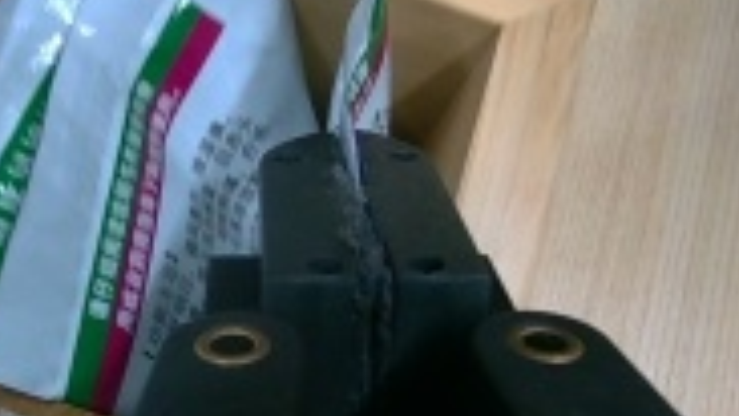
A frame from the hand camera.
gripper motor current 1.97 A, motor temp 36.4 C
Q: What depth does the camera see point x=66, y=74 at? Reply in plain English.
A: Point x=66, y=74 sits 0.108 metres from the camera.
Q: How far does point x=22, y=276 lie from the point of view of this shot? Reply in plain English.
A: In camera coordinates, point x=22, y=276 has a depth of 0.093 metres.
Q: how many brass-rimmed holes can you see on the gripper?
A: There are two brass-rimmed holes.
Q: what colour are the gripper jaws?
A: The jaws are black.
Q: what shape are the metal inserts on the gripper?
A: They're round rings with a hole in the middle.
Q: From this vantage point, how far off is the box seen at x=470, y=6? Reply in plain English.
A: The depth of the box seen at x=470, y=6 is 0.123 metres.
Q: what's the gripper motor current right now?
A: The gripper motor current is 1.97 A.
Q: Find the distance between the sachets seen at x=127, y=187 and the camera. Reply in plain English.
A: Looking through the camera, the sachets seen at x=127, y=187 are about 0.109 metres away.
